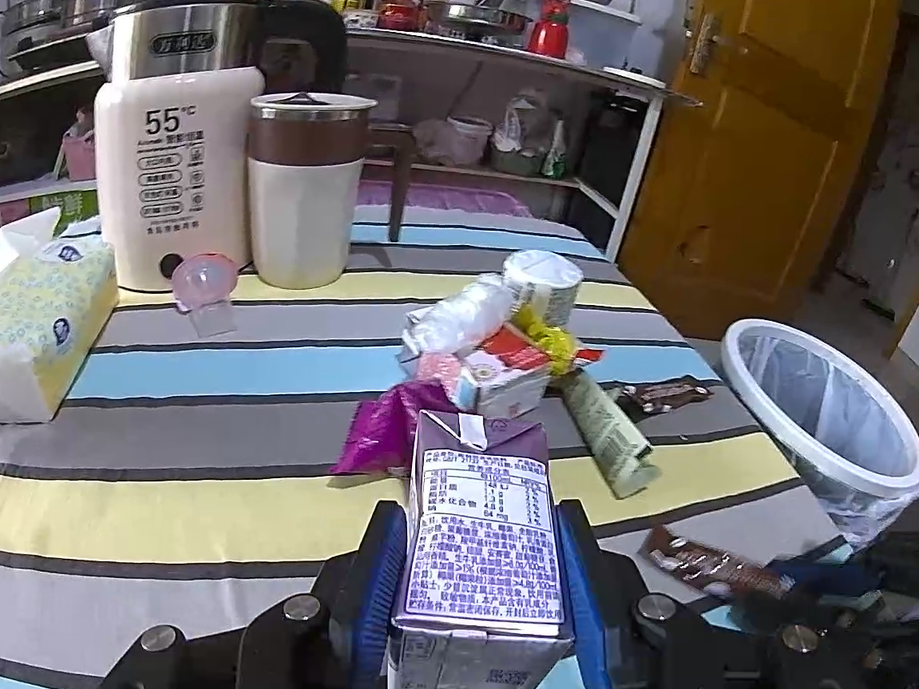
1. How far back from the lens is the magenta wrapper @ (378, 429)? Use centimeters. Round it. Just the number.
21
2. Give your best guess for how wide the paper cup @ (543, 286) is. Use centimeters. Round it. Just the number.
5
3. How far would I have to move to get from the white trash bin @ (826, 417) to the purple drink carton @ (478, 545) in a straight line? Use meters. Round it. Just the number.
0.54
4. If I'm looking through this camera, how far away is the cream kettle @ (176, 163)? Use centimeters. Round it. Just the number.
26
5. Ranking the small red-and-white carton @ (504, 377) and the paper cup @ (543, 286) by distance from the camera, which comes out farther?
paper cup
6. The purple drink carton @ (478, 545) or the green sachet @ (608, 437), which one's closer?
purple drink carton
